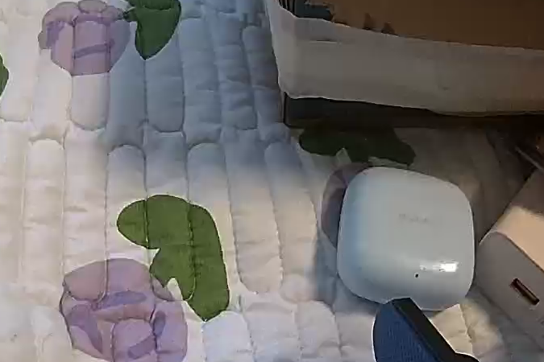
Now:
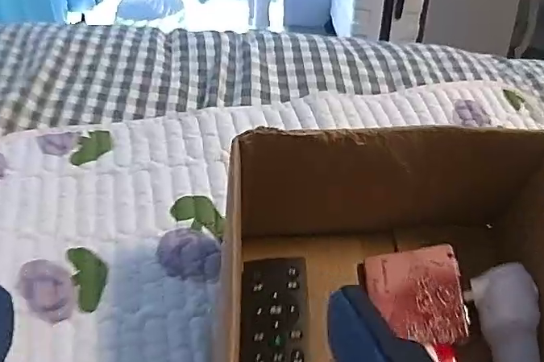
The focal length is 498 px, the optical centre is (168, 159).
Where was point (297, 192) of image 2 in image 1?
out of view
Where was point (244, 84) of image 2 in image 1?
out of view
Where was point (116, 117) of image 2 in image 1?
out of view
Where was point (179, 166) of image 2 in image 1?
out of view
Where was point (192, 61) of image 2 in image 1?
out of view
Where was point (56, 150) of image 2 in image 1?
out of view
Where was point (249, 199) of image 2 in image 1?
out of view
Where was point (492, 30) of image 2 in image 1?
out of view
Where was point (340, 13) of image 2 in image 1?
out of view
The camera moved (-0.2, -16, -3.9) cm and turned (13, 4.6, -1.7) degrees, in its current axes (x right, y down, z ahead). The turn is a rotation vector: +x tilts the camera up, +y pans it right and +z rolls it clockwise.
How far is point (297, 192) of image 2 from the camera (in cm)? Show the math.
Match in image 1: out of view, so can't triangulate
Depth by eye: about 29.8 cm
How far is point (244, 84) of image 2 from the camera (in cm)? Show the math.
Match in image 1: out of view, so can't triangulate
Depth by eye: about 45.7 cm
